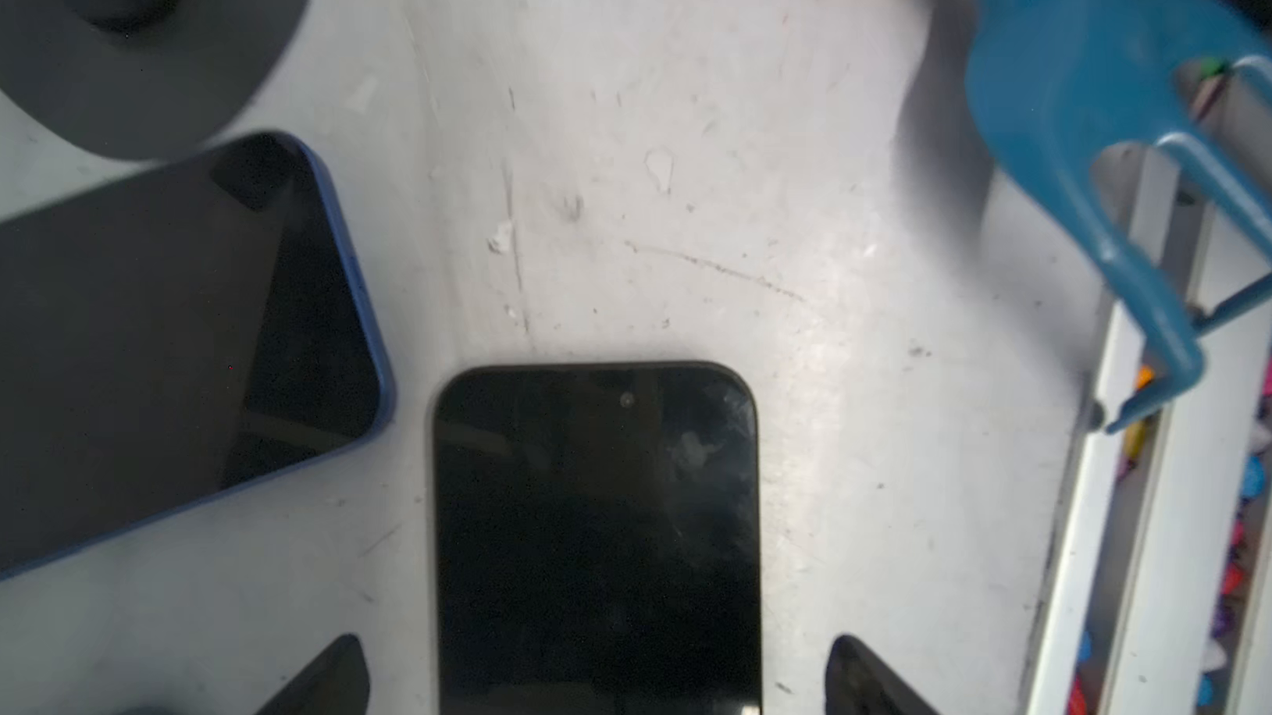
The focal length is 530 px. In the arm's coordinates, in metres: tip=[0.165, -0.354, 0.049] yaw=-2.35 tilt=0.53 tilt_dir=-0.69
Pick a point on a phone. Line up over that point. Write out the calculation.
Phone: at (600, 682)
Going straight down, the gripper lands at: (602, 614)
Gap right in the picture: about 0.000 m
Gap up in the picture: about -0.014 m
Picture right, in the arm's axes = (cos(yaw), sin(yaw)) = (cos(-2.35), sin(-2.35)) = (-0.703, -0.711)
Picture up, in the arm's axes = (-sin(yaw), cos(yaw)) = (0.711, -0.703)
Move = gap right * picture right + gap up * picture up = 0.000 * (-0.703, -0.711) + (-0.014) * (0.711, -0.703) = (-0.010, 0.010) m
Target = tip + move = (0.165, -0.354) + (-0.010, 0.010) = (0.155, -0.344) m
Distance to move = sqrt((-0.010)^2 + 0.010^2) = 0.014 m
Lined up before the move (within 0.02 m)? 0.014 < 0.02, so yes
